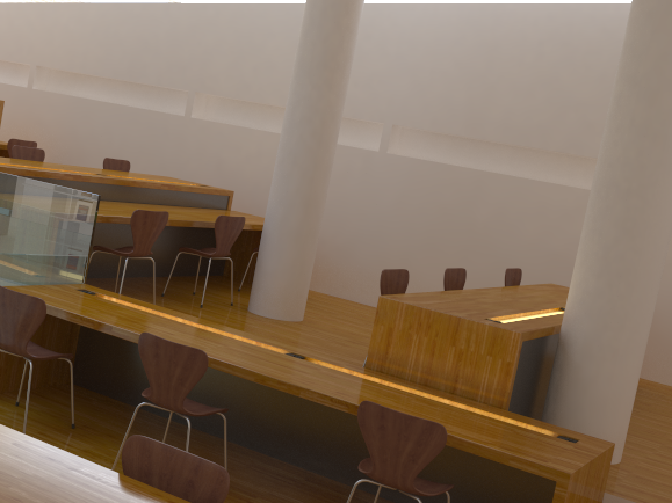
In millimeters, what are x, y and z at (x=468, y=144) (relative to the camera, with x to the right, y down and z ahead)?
(1164, -948, 9151)

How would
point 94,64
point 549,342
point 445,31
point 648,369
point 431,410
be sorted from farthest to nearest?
point 94,64
point 445,31
point 648,369
point 549,342
point 431,410

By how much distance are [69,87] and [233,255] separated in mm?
3340

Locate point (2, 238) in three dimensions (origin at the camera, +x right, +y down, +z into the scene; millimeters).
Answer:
(-2103, -84, 6397)

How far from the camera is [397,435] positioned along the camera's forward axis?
4.10 meters

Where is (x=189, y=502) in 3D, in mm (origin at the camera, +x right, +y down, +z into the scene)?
(-412, 707, 2888)

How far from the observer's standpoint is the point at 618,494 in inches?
187

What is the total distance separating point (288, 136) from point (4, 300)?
3039 mm

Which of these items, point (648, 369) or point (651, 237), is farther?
point (648, 369)

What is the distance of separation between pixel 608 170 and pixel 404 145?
4.32m

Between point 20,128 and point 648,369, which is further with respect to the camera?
point 20,128

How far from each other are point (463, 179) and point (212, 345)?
436 centimetres

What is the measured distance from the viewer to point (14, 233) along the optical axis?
6.36m

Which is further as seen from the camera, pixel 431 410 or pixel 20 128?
pixel 20 128

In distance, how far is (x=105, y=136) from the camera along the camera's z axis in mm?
10761

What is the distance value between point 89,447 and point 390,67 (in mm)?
5257

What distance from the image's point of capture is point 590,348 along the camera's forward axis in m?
5.22

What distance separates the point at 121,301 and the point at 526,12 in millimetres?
4633

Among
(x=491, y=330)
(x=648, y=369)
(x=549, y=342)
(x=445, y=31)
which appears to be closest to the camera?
(x=491, y=330)

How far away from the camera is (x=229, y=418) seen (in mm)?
5623

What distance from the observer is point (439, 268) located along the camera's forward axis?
9.03 m

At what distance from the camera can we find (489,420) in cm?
467

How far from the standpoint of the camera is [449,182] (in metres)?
9.00
